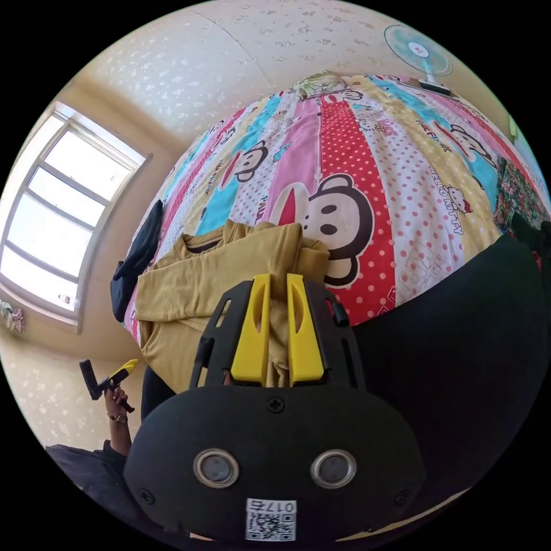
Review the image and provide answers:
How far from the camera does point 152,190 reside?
4.170 feet

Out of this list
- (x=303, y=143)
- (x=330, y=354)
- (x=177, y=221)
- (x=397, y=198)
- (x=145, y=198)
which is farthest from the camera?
(x=145, y=198)

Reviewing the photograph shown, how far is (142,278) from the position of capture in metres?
0.393

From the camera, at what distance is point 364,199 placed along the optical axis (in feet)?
0.716

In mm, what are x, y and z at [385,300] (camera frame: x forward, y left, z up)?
(170, -136, -23)

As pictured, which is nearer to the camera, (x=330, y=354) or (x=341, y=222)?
(x=330, y=354)

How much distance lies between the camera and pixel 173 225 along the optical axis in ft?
1.783

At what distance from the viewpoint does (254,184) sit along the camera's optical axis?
38.0 cm

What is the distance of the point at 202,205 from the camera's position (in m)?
0.468

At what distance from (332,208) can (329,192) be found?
0.128 feet

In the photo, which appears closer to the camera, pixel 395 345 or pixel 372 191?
pixel 395 345

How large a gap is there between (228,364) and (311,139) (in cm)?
51.3

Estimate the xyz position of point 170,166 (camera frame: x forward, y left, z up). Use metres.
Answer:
(1.350, 1.222, 1.344)

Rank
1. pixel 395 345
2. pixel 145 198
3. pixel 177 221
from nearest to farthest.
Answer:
pixel 395 345
pixel 177 221
pixel 145 198

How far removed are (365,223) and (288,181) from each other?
20.2cm

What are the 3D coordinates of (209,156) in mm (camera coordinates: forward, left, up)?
(670, 357, 674)

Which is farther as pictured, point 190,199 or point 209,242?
point 190,199

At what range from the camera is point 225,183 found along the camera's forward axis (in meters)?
0.449

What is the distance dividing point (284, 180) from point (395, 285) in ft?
1.009

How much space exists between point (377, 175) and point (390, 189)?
3.8cm

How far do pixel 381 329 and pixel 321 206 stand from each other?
0.701 ft

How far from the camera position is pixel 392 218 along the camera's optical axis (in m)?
0.190

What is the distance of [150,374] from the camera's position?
39.8 centimetres
